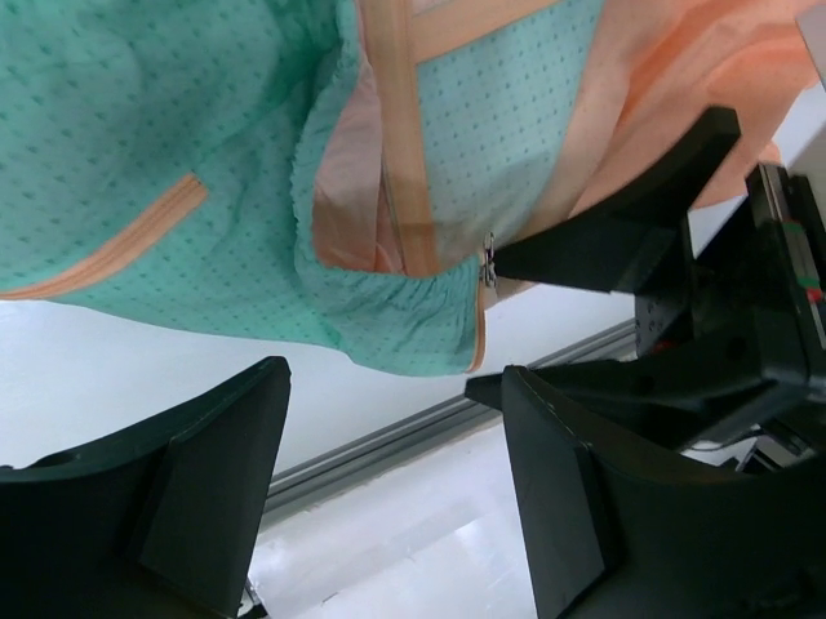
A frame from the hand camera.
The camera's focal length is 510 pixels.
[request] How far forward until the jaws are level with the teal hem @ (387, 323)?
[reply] Something like 5.1 centimetres.
